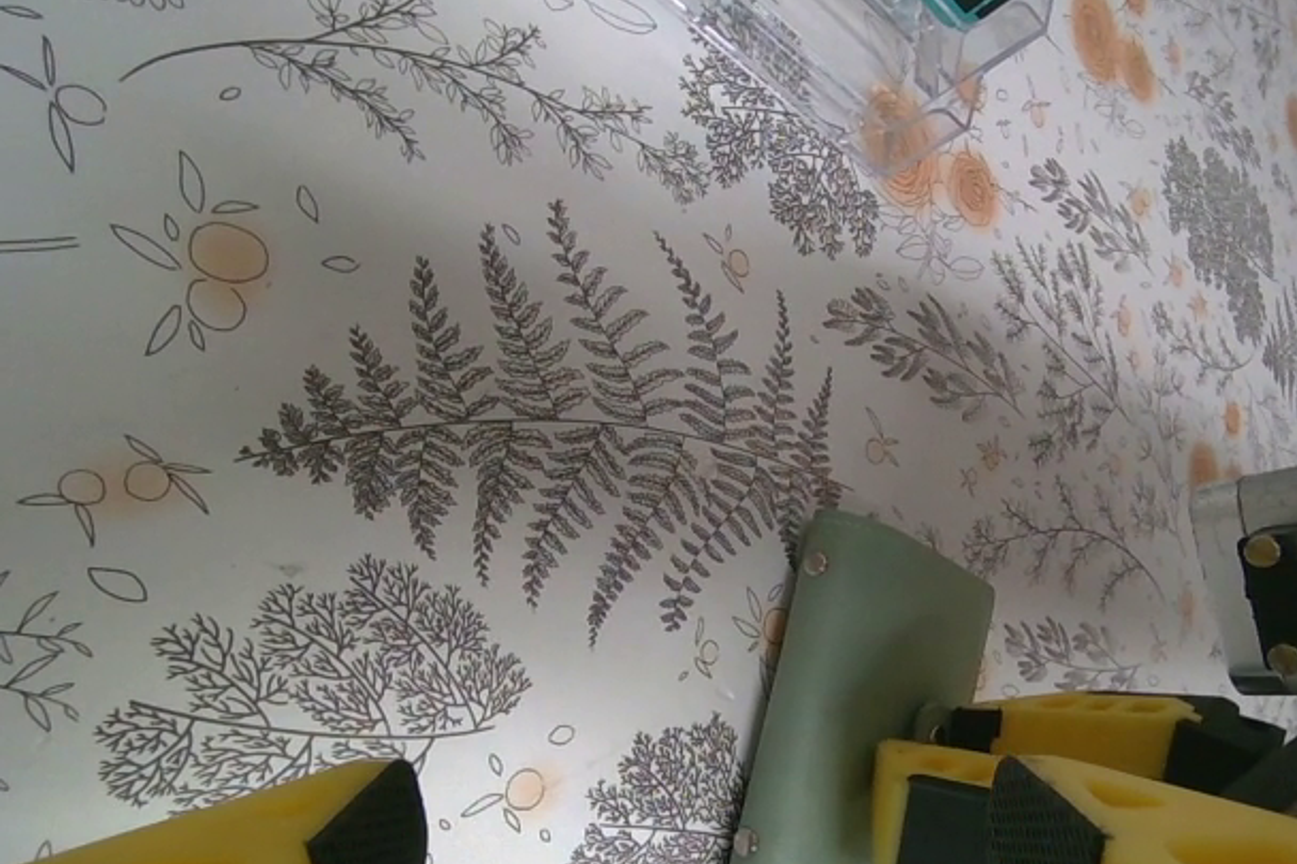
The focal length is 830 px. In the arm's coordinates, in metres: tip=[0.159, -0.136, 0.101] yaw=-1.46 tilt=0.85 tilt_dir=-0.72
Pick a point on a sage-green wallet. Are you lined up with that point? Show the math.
Sage-green wallet: pixel (888, 624)
Going straight down, the gripper lands at: (408, 697)
Error right in the picture ≈ 0.125 m
Error up in the picture ≈ 0.008 m
Picture right, in the arm's axes = (cos(yaw), sin(yaw)) = (cos(-1.46), sin(-1.46)) = (0.111, -0.994)
Picture up, in the arm's axes = (-sin(yaw), cos(yaw)) = (0.994, 0.111)
Move = error right × picture right + error up × picture up = 0.125 × (0.111, -0.994) + 0.008 × (0.994, 0.111) = (0.022, -0.123) m
New position = tip + move = (0.159, -0.136) + (0.022, -0.123) = (0.181, -0.259) m
Length of the move = √(0.022² + (-0.123)²) = 0.125 m
Lined up (within 0.02 m)? 0.125 ≥ 0.02, so no
